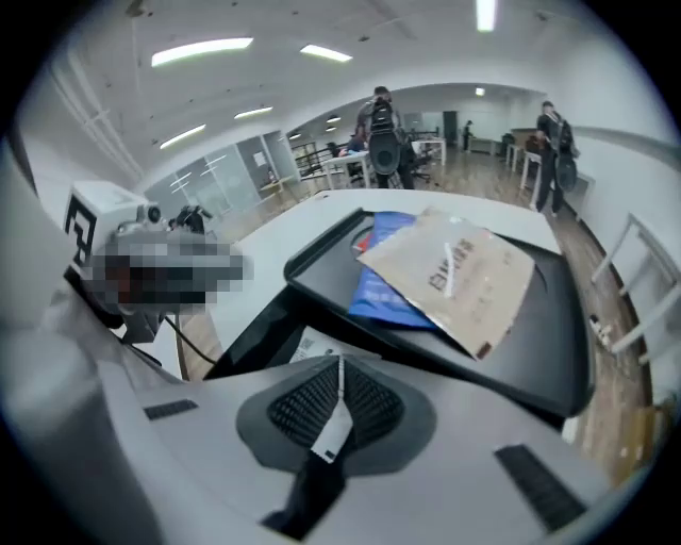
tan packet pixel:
(458, 271)
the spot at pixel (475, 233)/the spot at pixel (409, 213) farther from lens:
The spot at pixel (409, 213).
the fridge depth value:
Fridge not found.
